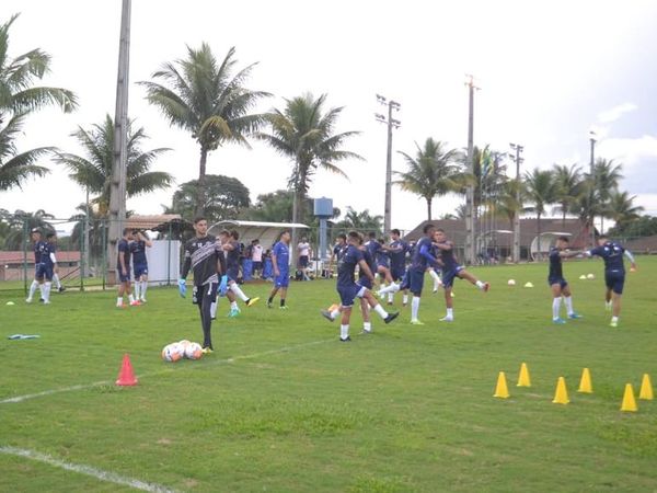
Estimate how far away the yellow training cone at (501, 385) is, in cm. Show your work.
Endpoints: (504, 372), (498, 398)
Real size ~ 28.6 cm
Apparent size = sqrt((504 - 498)**2 + (398 - 372)**2) = 27 px
Focal length ~ 710 px
Depth = focal length * real size / apparent size = 710 * 28.6 / 27 = 752.1 cm
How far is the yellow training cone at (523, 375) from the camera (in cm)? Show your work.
Endpoints: (524, 362), (523, 387)
Real size ~ 28.4 cm
Apparent size = sqrt((524 - 523)**2 + (387 - 362)**2) = 25 px
Depth = focal length * real size / apparent size = 710 * 28.4 / 25 = 806.6 cm
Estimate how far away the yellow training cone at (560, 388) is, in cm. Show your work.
Endpoints: (563, 376), (557, 403)
Real size ~ 28.7 cm
Apparent size = sqrt((563 - 557)**2 + (403 - 376)**2) = 28 px
Depth = focal length * real size / apparent size = 710 * 28.7 / 28 = 727.8 cm
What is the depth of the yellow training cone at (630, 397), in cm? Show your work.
Endpoints: (631, 383), (627, 412)
Real size ~ 28.2 cm
Apparent size = sqrt((631 - 627)**2 + (412 - 383)**2) = 29 px
Depth = focal length * real size / apparent size = 710 * 28.2 / 29 = 690.4 cm
